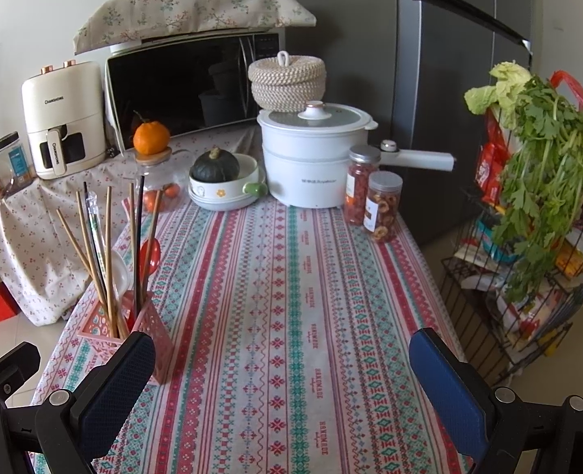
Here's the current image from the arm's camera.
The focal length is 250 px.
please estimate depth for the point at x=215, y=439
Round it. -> It's about 0.27 m away.
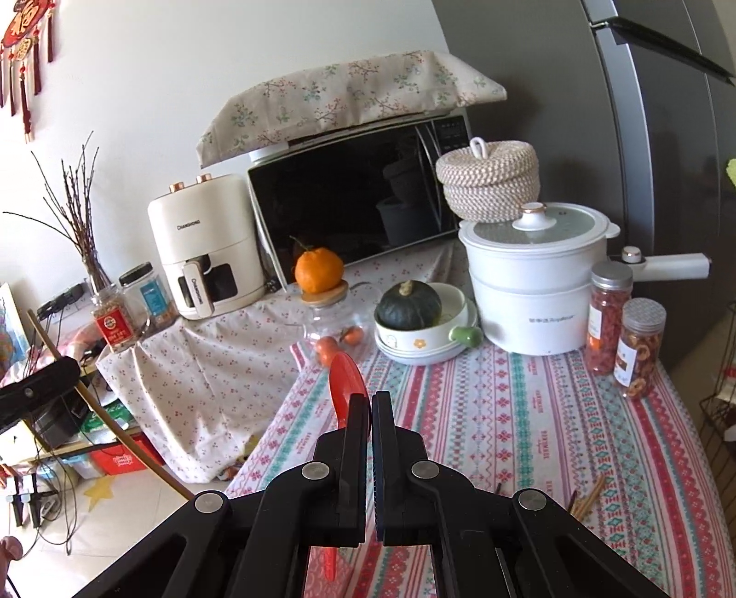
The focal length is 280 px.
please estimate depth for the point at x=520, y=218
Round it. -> It's about 0.49 m away.
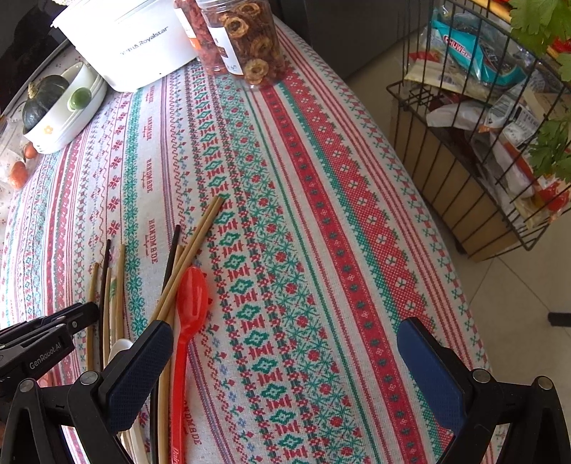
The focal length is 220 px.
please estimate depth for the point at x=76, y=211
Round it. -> It's about 0.24 m away.
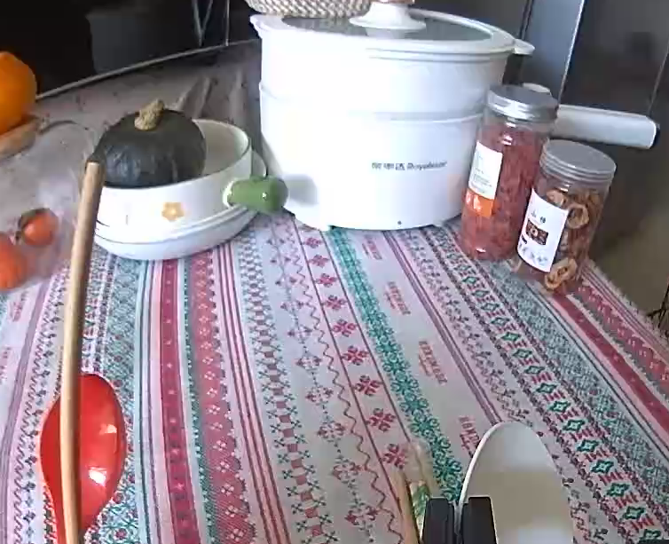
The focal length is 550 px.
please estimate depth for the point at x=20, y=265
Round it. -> It's about 0.44 m away.
